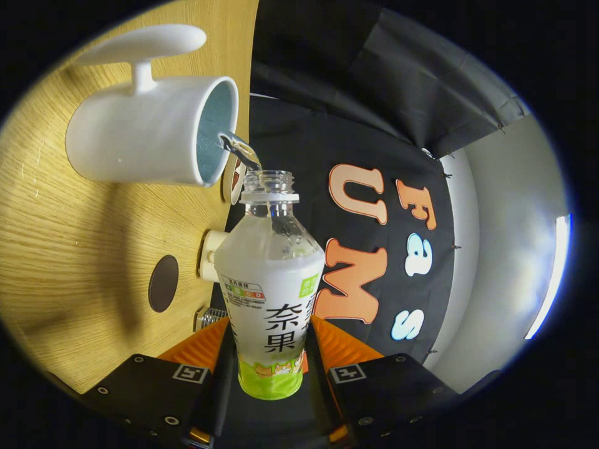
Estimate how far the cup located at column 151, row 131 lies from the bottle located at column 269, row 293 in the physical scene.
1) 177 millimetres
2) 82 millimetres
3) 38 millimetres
2)
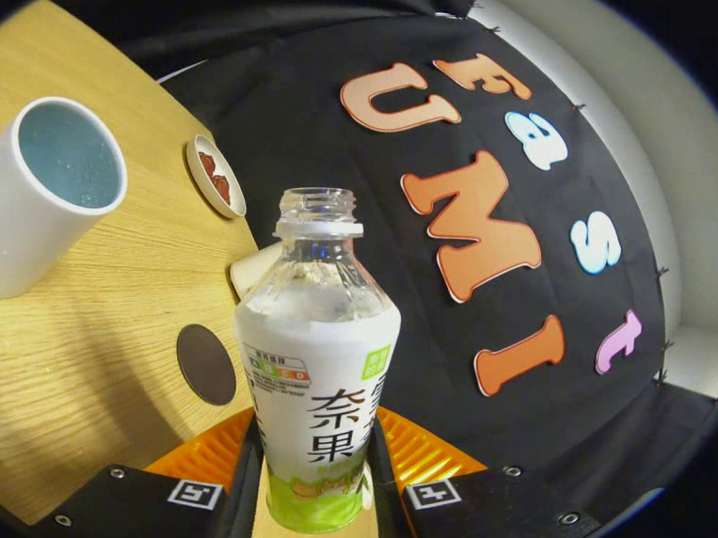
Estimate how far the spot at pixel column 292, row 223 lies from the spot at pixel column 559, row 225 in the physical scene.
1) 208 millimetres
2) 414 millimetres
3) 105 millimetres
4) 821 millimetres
4)
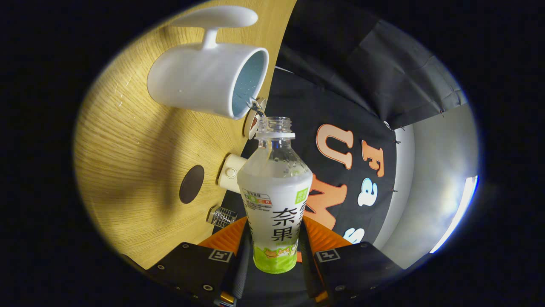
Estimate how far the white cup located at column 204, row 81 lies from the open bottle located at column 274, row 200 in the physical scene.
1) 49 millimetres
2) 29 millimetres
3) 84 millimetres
3)
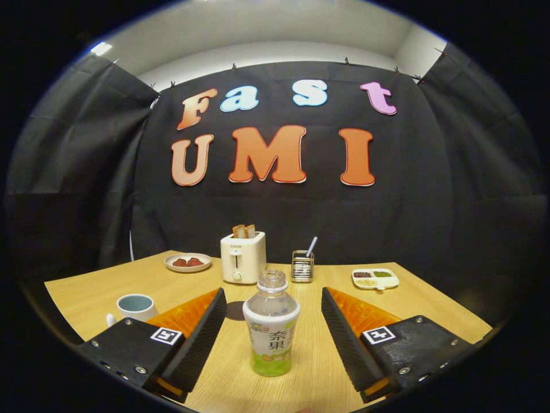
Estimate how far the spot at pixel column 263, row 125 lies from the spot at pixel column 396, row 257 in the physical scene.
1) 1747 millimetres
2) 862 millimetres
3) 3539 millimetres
2)
